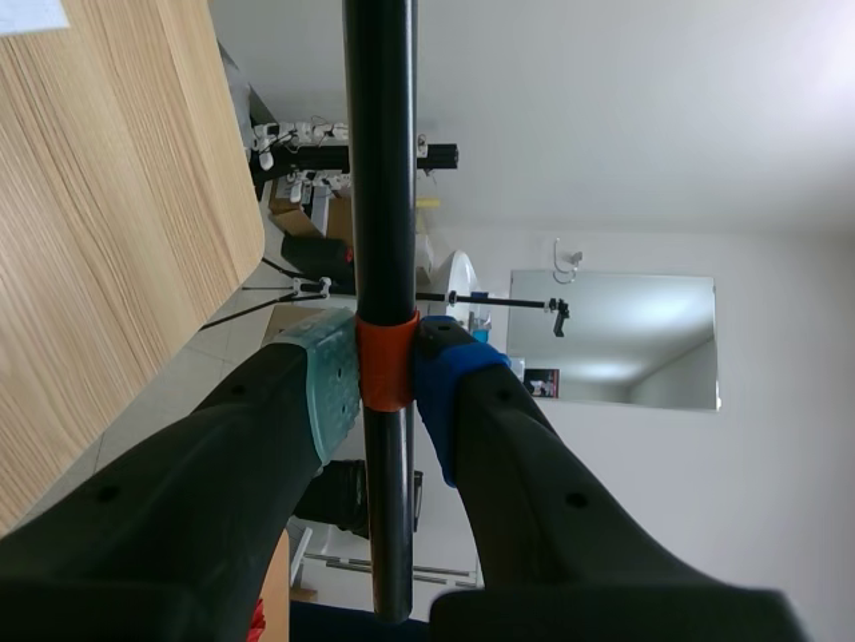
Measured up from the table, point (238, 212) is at 0 in.
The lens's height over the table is 12 in.
